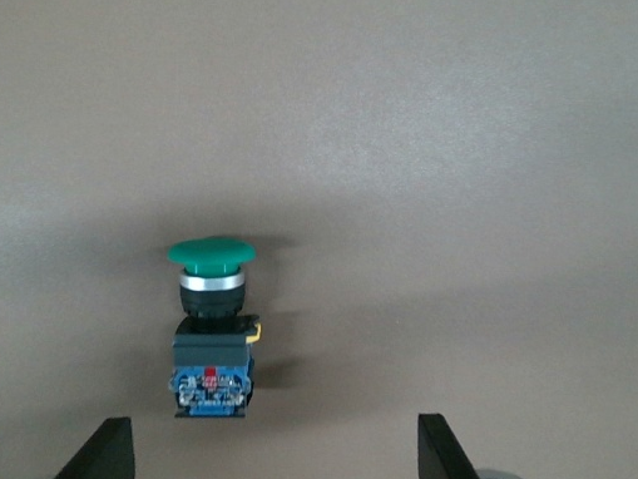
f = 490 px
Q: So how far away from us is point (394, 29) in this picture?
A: 22.8 centimetres
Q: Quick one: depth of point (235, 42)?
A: 22.7 centimetres
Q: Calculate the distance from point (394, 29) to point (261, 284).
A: 13.7 centimetres
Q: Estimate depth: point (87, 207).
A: 23.5 centimetres
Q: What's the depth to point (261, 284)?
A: 24.2 centimetres
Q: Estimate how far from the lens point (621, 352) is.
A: 24.9 centimetres
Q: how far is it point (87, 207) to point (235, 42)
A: 10.7 centimetres
